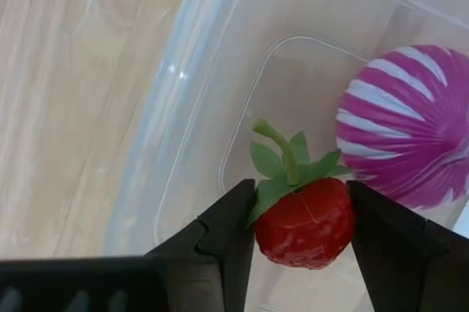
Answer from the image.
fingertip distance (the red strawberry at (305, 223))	2.5 centimeters
